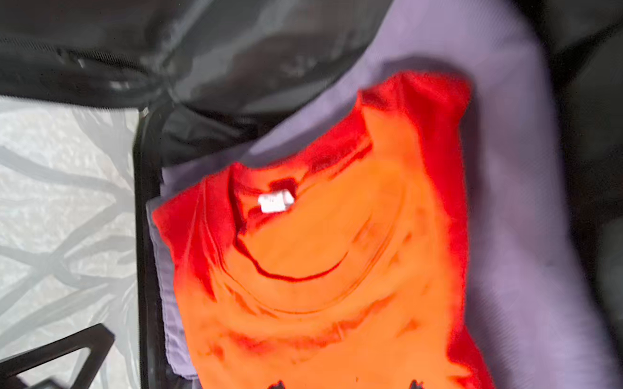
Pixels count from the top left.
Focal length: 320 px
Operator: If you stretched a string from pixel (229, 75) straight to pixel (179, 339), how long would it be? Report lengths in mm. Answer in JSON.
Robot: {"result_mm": 222}
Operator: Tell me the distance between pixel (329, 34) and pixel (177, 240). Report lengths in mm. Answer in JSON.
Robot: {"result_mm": 198}
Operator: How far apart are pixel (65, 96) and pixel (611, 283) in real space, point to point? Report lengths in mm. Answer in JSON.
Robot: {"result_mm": 382}
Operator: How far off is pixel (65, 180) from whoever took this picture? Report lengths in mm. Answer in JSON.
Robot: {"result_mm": 595}
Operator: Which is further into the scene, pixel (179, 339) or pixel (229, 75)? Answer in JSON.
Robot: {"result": "pixel (179, 339)"}
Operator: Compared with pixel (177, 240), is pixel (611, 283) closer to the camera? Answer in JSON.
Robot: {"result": true}
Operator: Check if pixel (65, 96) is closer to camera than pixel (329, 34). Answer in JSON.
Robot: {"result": false}
